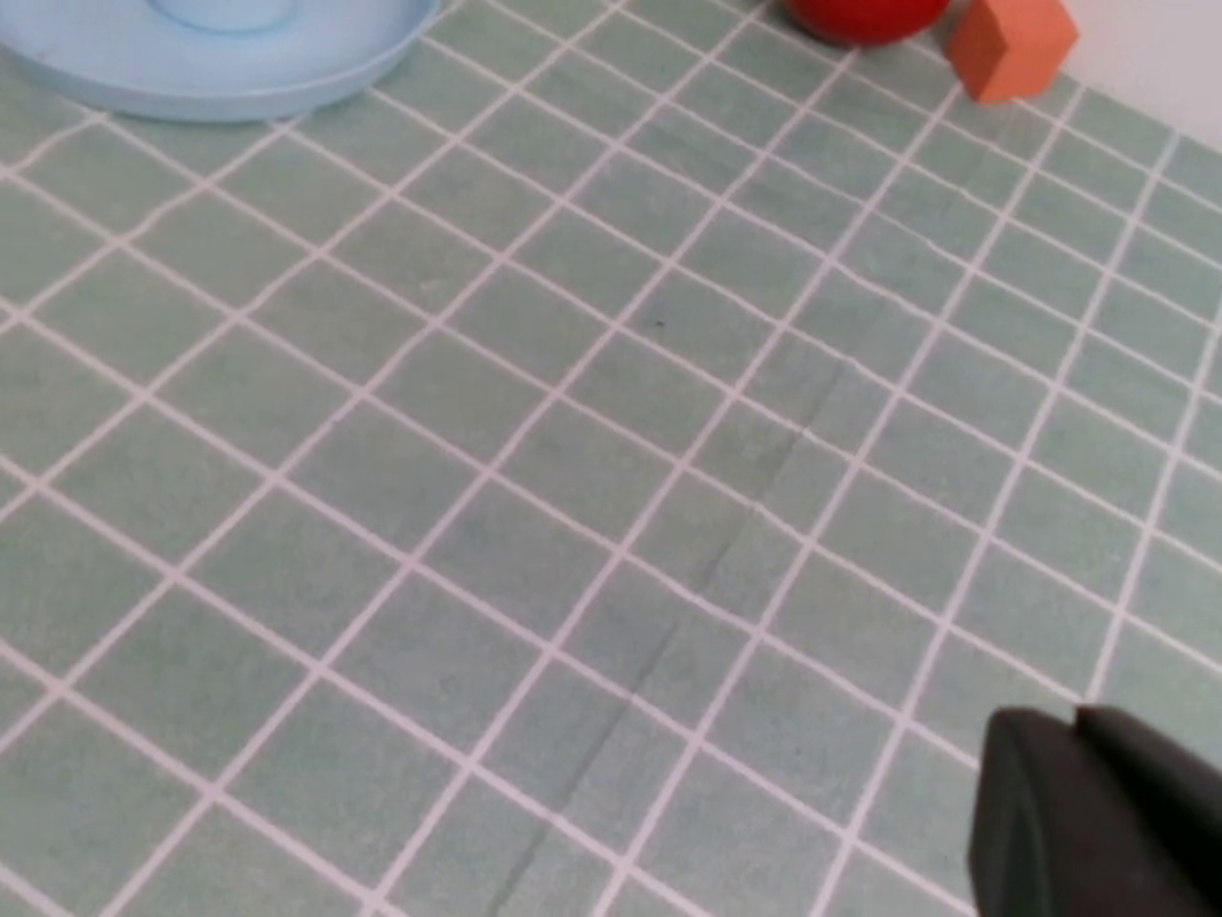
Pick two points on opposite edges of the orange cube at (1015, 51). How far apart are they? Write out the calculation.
Real size ≈ 5.1 cm
Edges: (946, 51), (1070, 51)
Apparent size = 1070 − 946 = 124 px
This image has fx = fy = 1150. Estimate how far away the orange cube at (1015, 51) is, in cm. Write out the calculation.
Depth = focal length × real size ÷ apparent size = 1150 × 5.1 ÷ 124 = 47.3 cm
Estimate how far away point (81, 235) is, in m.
0.358
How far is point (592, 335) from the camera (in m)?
0.382
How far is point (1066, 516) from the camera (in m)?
0.378
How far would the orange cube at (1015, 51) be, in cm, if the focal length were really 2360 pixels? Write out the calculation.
Depth = focal length × real size ÷ apparent size = 2360 × 5.1 ÷ 124 = 97.1 cm
